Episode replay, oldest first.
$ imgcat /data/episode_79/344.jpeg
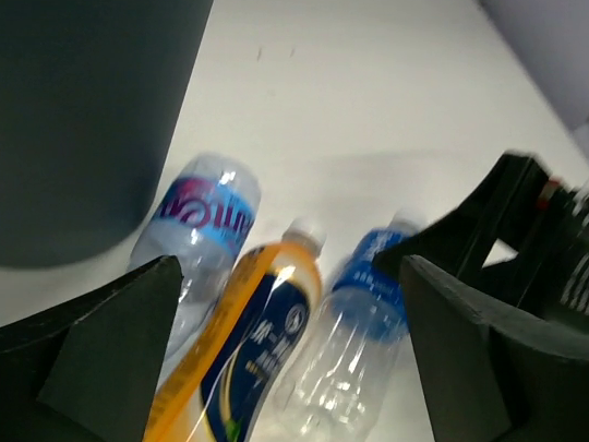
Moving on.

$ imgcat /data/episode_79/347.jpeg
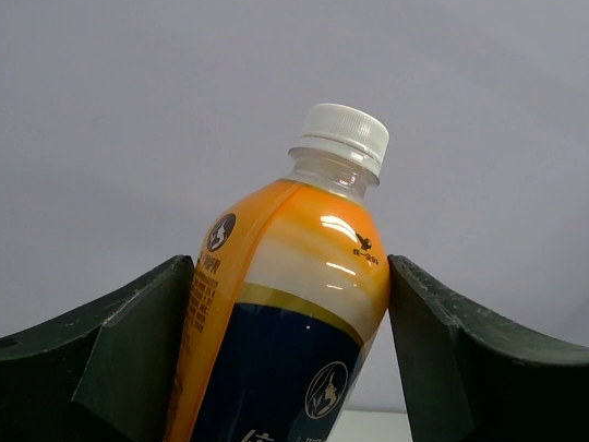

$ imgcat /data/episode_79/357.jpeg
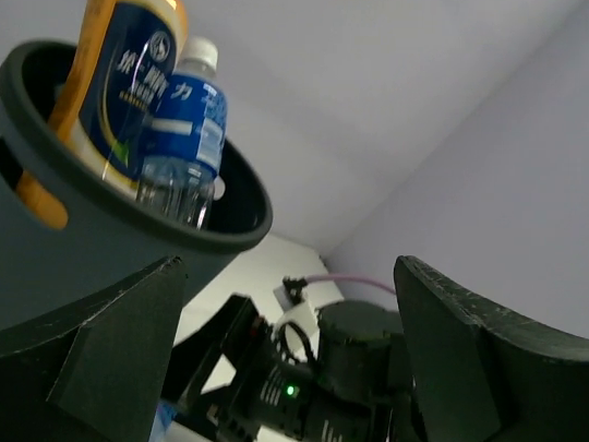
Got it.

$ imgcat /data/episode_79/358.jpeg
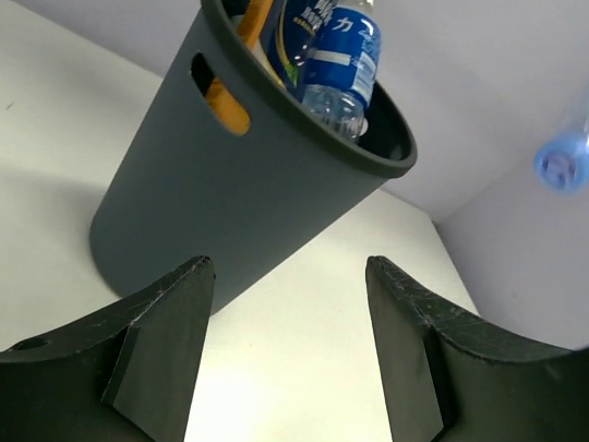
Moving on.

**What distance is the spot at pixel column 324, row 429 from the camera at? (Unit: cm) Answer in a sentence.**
Its depth is about 42.0 cm.

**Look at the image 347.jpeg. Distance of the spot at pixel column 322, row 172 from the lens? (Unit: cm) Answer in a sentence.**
The spot at pixel column 322, row 172 sits about 13.2 cm away.

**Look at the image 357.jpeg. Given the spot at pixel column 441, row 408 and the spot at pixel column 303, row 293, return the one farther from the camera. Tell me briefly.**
The spot at pixel column 303, row 293, by depth.

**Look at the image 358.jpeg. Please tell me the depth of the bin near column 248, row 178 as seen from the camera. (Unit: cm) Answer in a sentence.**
It's 28.3 cm away.

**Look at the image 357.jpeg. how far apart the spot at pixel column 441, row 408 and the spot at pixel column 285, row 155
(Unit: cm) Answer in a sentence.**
They're about 74.1 cm apart.

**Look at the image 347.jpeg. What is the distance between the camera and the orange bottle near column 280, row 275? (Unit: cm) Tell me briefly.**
About 10.7 cm from the camera.

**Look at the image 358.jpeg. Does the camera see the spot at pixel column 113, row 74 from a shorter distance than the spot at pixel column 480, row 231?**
Yep

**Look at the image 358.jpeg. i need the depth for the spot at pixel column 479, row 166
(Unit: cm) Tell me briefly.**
Roughly 94.0 cm from the viewpoint.

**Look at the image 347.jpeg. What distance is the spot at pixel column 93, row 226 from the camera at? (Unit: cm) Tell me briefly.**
48.0 cm or so.

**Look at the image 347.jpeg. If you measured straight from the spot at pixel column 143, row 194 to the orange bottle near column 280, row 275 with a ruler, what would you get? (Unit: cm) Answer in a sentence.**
I'd say 40.7 cm.

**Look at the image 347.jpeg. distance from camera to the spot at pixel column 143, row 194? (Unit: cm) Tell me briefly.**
Roughly 47.7 cm.

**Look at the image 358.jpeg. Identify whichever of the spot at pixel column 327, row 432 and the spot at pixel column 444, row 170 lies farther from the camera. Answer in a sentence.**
I think the spot at pixel column 444, row 170.

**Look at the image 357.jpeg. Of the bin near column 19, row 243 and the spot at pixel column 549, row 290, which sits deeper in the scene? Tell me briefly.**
The spot at pixel column 549, row 290.

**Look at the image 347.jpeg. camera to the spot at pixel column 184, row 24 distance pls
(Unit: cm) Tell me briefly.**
40.7 cm from the camera.

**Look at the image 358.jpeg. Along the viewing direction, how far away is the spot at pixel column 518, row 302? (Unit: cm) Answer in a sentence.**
Its depth is about 84.4 cm.

